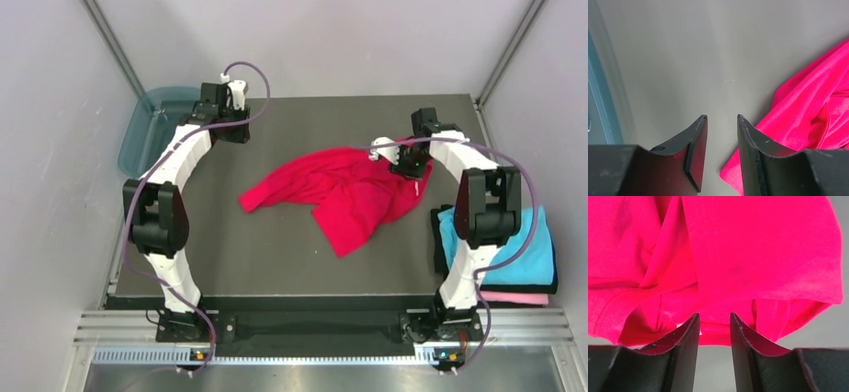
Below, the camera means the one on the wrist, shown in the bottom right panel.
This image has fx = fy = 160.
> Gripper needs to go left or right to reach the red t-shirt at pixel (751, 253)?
Right
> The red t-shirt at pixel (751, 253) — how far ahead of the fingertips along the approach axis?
Approximately 0.045 m
